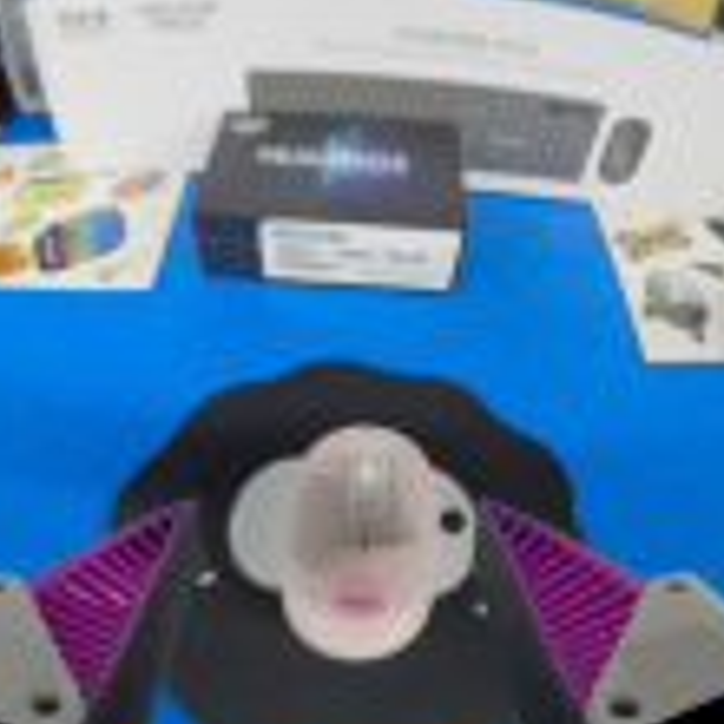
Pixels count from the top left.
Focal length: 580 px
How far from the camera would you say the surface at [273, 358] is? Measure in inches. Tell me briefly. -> Looks like 11.8 inches.
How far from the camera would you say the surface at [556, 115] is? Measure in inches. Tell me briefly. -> Looks like 12.8 inches.
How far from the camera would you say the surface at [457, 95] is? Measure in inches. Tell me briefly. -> Looks like 12.5 inches.
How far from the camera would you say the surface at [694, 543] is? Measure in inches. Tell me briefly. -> Looks like 9.9 inches.
